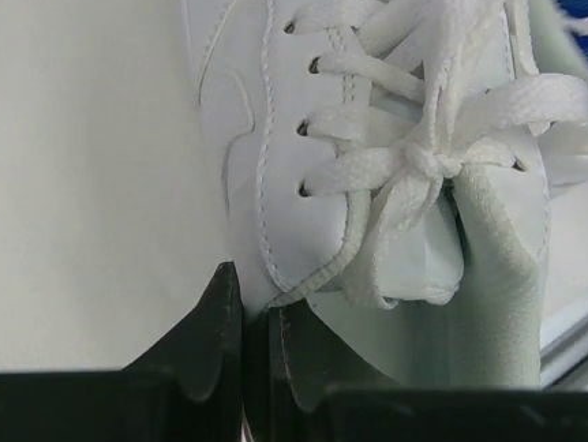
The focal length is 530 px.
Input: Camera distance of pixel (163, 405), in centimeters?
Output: 3.5 centimeters
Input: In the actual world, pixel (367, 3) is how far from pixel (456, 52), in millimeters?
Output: 31 millimeters
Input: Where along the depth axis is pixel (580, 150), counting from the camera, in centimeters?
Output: 20.6 centimeters
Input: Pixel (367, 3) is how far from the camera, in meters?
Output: 0.120 meters
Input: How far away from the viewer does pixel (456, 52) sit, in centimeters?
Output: 9.9 centimeters
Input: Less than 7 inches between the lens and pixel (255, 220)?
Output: yes
